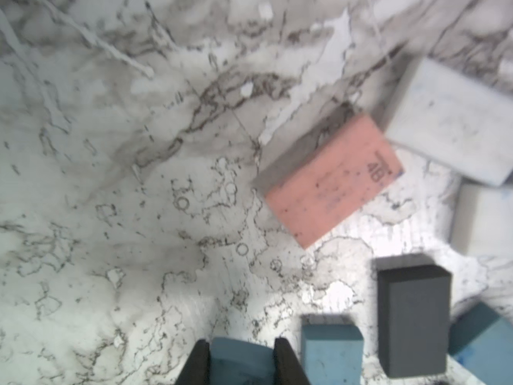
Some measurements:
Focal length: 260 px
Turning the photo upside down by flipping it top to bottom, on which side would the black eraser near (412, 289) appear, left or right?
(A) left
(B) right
(B) right
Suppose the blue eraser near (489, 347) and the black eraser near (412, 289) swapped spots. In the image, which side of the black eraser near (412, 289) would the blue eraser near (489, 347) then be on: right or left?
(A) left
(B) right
(A) left
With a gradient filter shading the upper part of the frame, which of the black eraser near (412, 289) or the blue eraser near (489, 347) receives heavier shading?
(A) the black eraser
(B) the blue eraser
(A) the black eraser
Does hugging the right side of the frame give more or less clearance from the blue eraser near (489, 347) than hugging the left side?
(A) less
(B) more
(A) less
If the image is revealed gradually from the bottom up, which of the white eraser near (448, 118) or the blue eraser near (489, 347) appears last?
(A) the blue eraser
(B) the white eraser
(B) the white eraser
